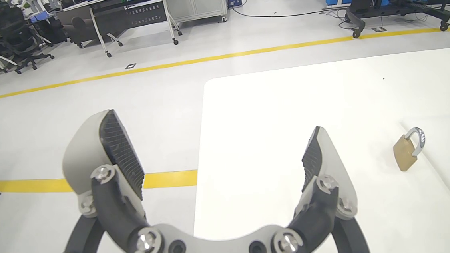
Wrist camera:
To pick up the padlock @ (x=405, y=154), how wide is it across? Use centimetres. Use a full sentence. Side to side, the width of the padlock @ (x=405, y=154) is about 3.4 centimetres.
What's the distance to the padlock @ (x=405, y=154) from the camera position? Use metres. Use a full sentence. The depth of the padlock @ (x=405, y=154) is 0.263 metres.
